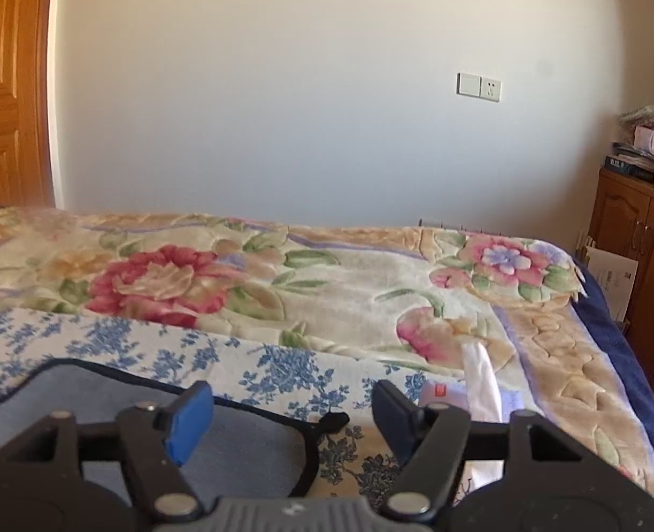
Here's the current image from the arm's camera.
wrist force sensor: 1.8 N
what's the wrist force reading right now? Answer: 1.8 N
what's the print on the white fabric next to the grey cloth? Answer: blue floral sprigs
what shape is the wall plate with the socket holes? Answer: square
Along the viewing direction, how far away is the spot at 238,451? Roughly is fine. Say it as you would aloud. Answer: eleven inches
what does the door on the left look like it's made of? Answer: wood
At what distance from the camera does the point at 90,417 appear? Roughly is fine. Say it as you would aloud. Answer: eleven inches
